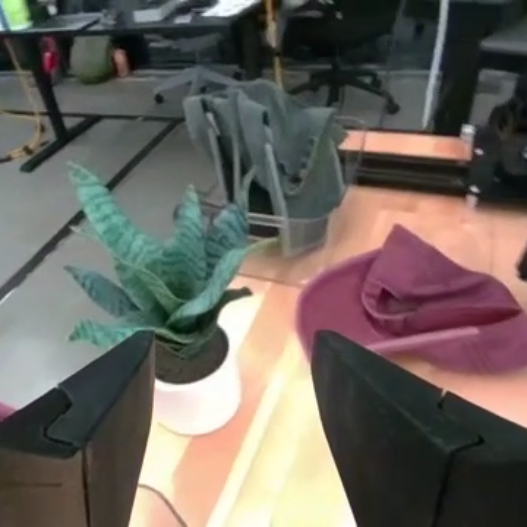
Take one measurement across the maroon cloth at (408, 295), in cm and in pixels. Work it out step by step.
True size ≈ 19.8 cm
Endpoints: (311, 283), (522, 310)
Apparent size = √((522 - 311)² + (310 - 283)²) = 213 px
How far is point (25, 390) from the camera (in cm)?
161.4
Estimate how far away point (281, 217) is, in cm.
51.9
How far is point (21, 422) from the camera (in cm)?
6.4
